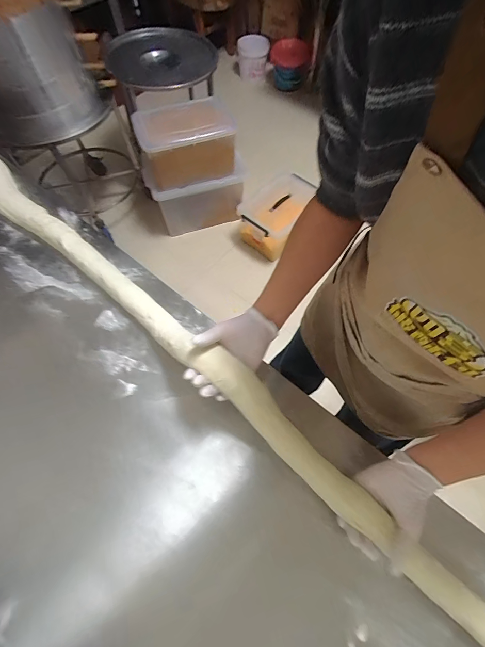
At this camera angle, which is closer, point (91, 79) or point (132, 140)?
point (91, 79)

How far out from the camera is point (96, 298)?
0.634m

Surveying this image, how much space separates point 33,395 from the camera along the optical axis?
1.738 ft

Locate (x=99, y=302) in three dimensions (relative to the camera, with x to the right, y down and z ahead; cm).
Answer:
(-29.9, -4.5, 63.1)

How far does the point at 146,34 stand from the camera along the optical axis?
1.532m

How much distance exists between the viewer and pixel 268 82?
209.3cm

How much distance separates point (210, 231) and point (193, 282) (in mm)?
347

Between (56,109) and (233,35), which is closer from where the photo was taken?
(56,109)

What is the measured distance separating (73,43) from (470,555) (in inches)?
76.80

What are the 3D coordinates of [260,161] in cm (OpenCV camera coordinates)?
(9.8, -86.9, 161.5)

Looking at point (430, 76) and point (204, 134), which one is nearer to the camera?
point (430, 76)

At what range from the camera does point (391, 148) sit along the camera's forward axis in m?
0.227

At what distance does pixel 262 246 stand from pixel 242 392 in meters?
1.262

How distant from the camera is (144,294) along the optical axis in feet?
2.018

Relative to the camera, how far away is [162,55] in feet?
4.979

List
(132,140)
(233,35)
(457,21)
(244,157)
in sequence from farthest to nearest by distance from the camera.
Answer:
1. (233,35)
2. (132,140)
3. (244,157)
4. (457,21)

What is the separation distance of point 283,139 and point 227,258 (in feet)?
2.487

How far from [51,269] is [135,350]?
0.294m

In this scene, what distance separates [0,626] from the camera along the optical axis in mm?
407

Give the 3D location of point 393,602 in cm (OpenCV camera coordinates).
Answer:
(20.9, 38.4, 41.4)

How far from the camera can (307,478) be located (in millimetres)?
446

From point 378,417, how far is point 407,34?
2.050ft

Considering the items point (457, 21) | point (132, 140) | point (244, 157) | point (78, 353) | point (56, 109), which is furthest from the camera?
point (132, 140)
